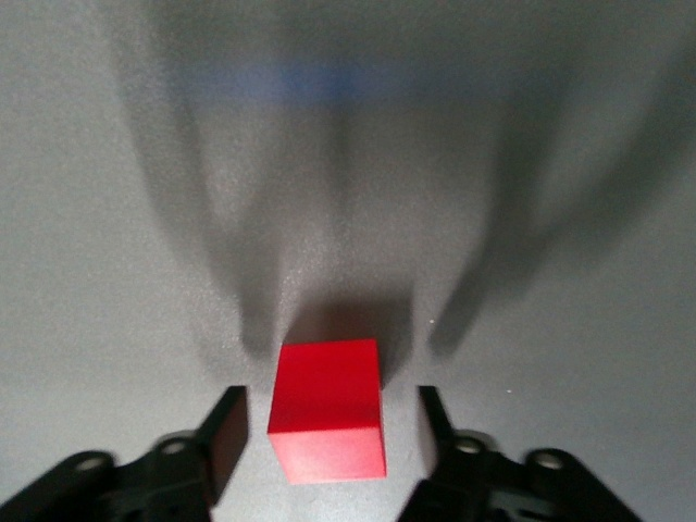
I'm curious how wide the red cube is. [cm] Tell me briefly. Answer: 3.4 cm
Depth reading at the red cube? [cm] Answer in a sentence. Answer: That's 12.5 cm.
